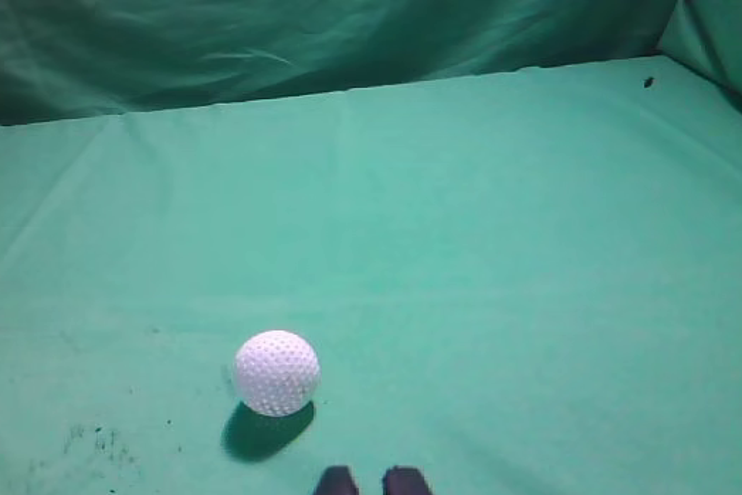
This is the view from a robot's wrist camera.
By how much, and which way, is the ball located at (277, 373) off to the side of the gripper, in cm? The sideways correction needed to align the end effector with the ball located at (277, 373) is 3.5 cm left.
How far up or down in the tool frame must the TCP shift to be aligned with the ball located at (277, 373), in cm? The gripper's vertical error to the ball located at (277, 373), expressed in its own frame, is 7.7 cm down.
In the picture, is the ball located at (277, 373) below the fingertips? No.
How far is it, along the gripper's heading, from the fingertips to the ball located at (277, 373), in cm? For the fingertips to be even with the ball located at (277, 373), the arm must advance 17.0 cm.
